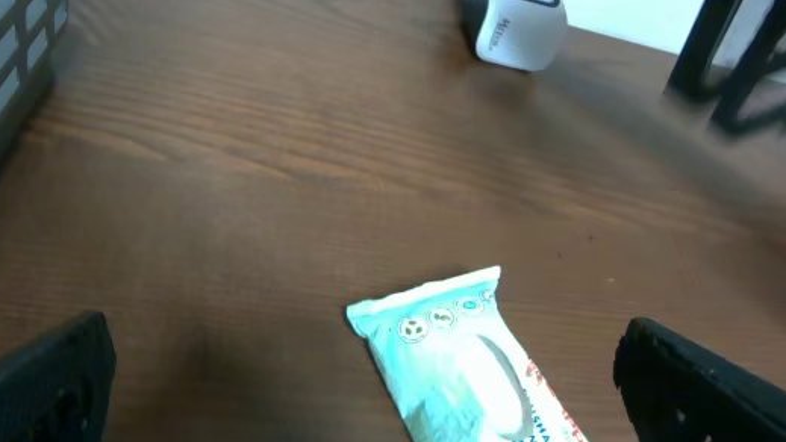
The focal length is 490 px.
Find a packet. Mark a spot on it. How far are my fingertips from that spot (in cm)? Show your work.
Where the fingertips would meet: pixel (373, 348), depth: about 9.5 cm
Packet: pixel (473, 394), depth: about 20.5 cm
Forward = object depth - fingertip depth = 20.5 - 9.5 = 11.0 cm
Right of the fingertips: about 4.1 cm
Down from the fingertips: about 5.9 cm
Distance = sqrt(forward^2 + right^2 + down^2) = sqrt(11.0^2 + 4.1^2 + 5.9^2) = 13.1 cm
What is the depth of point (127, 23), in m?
0.365
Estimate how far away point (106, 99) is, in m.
0.306
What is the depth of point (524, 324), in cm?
28.0
